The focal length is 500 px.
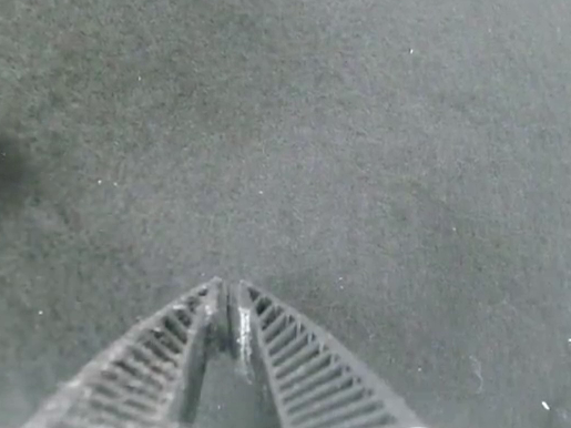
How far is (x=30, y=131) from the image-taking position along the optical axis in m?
0.178

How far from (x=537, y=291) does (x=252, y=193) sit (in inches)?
5.25

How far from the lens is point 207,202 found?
0.189 m

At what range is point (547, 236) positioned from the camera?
23.2 centimetres

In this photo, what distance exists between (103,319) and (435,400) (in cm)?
12.5

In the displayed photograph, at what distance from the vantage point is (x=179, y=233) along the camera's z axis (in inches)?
7.13

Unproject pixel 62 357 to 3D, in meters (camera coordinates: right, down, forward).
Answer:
(-0.070, 0.045, 0.157)

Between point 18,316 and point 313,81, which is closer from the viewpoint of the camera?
point 18,316

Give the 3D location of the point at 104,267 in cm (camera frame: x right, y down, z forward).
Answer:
(-6.1, 1.8, 16.9)

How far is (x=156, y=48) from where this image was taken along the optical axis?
20.6 cm

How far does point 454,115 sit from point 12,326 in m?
0.203

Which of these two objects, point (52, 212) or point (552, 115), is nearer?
point (52, 212)

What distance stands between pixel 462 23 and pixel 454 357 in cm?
17.1

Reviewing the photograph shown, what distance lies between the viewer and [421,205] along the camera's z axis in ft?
0.714

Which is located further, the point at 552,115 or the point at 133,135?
the point at 552,115

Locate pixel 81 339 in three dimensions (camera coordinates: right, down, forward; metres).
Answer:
(-0.065, 0.040, 0.160)

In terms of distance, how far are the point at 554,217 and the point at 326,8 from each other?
14.7cm

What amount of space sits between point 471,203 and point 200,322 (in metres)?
0.154

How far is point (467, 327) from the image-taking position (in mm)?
204

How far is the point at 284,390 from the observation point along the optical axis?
0.310ft

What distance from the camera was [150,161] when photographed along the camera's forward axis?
18.8 centimetres
